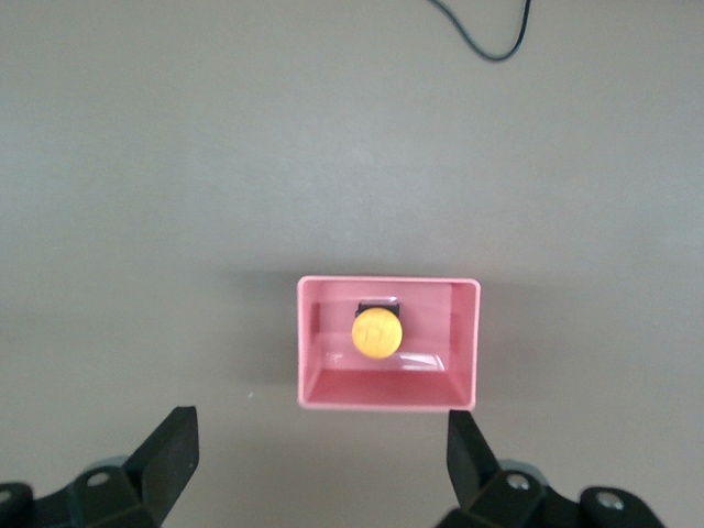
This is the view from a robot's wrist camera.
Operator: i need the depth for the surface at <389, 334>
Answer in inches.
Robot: Somewhere near 12.9 inches.
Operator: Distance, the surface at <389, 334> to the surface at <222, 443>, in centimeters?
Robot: I'd say 22.8 centimeters.
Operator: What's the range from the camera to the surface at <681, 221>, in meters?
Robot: The surface at <681, 221> sits about 0.396 meters away.
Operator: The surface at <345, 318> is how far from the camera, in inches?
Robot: Roughly 16.1 inches from the viewpoint.
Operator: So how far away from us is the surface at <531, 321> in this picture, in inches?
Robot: Maybe 16.1 inches.
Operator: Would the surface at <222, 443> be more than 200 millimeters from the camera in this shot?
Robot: yes
